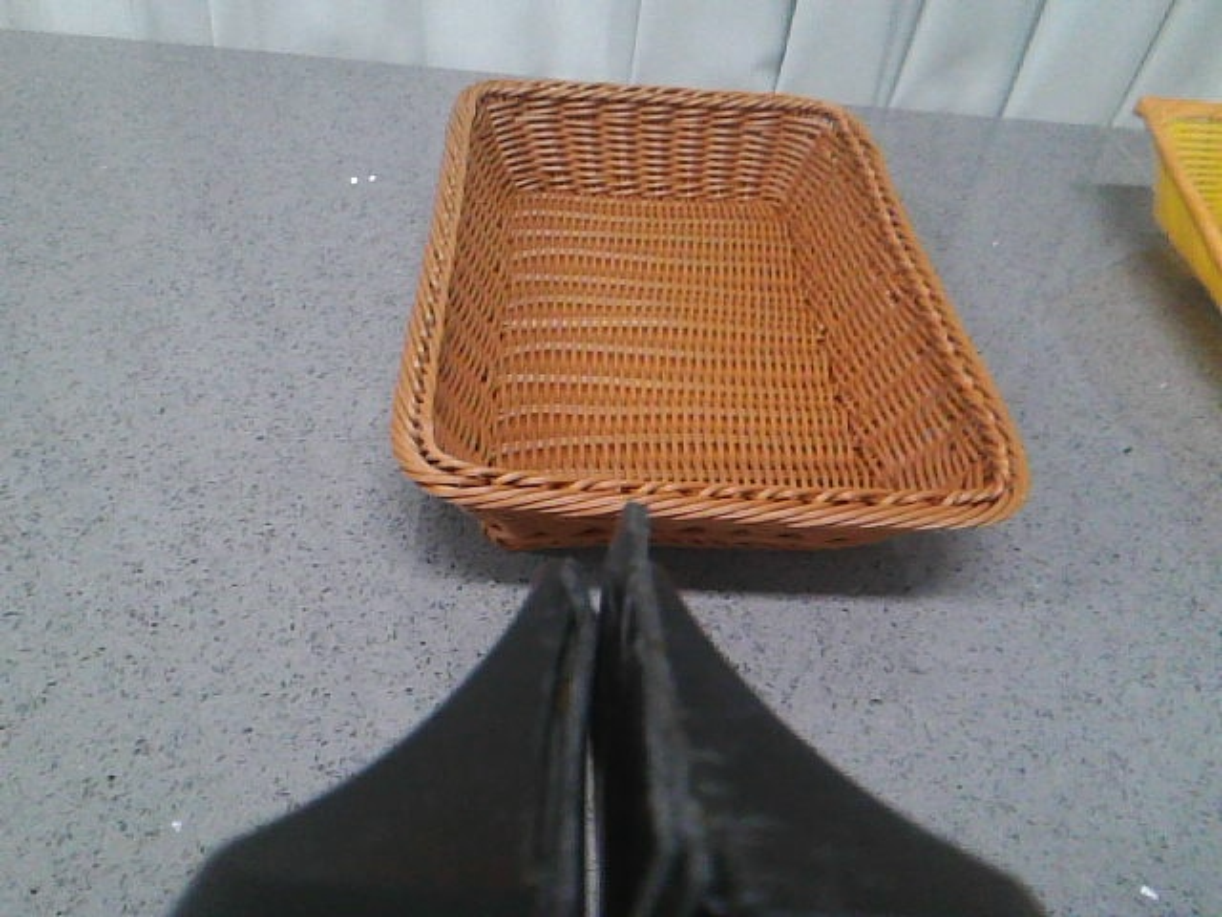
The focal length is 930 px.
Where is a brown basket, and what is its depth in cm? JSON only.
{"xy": [684, 314], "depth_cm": 50.2}
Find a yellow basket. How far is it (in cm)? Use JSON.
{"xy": [1186, 125], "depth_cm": 61.8}
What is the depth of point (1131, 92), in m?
0.75
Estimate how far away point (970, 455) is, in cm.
37.9
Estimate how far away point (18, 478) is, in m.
0.39
